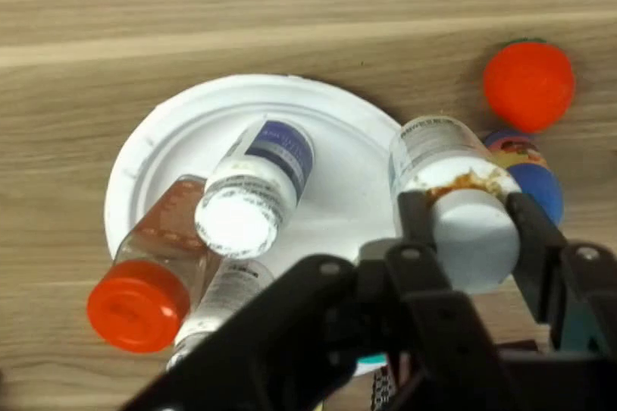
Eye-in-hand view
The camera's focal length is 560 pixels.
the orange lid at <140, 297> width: 1.6 inches
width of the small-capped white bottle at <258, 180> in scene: 1.7 inches
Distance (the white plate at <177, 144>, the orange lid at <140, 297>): 4.1 inches
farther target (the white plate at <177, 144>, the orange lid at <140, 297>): The white plate
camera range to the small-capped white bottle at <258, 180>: 10.3 inches
